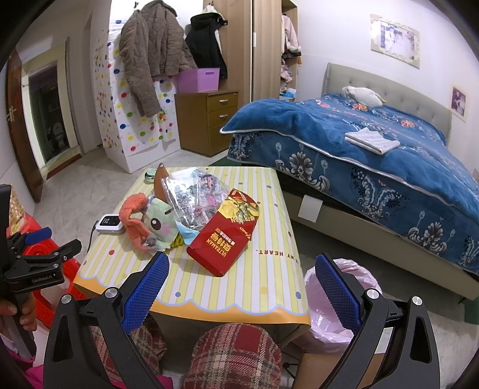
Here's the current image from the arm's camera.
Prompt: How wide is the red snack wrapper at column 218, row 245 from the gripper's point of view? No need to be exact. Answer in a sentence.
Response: The true width of the red snack wrapper at column 218, row 245 is 0.08 metres.

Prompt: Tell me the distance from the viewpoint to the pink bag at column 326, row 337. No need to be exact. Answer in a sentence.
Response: From the lens, the pink bag at column 326, row 337 is about 0.32 metres away.

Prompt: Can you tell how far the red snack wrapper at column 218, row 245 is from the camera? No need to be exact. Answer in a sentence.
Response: The camera depth at the red snack wrapper at column 218, row 245 is 0.31 metres.

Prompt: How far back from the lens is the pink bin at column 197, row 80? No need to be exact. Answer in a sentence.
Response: The camera depth at the pink bin at column 197, row 80 is 1.26 metres.

